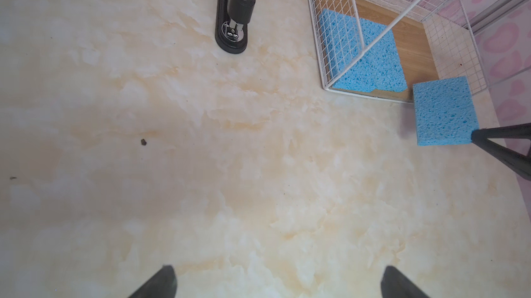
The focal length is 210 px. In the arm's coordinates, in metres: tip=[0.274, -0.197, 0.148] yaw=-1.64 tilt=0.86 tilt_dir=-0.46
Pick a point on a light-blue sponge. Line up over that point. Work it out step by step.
Light-blue sponge: pixel (445, 113)
Spot straight below the gripper: (218, 252)
Gap right in the picture ~ 0.325 m
Gap up in the picture ~ 0.181 m
Picture right, in the arm's axes = (cos(yaw), sin(yaw)) = (cos(-1.64), sin(-1.64)) = (-0.069, -0.998)
Picture up, in the arm's axes = (-sin(yaw), cos(yaw)) = (0.998, -0.069)
Move = gap right * picture right + gap up * picture up = 0.325 * (-0.069, -0.998) + 0.181 * (0.998, -0.069) = (0.158, -0.337) m
New position = tip + move = (0.274, -0.197) + (0.158, -0.337) = (0.432, -0.534) m
Distance to move = sqrt(0.158**2 + (-0.337)**2) = 0.372 m
Lined up before the move (within 0.02 m)? 0.372 >= 0.02, so no
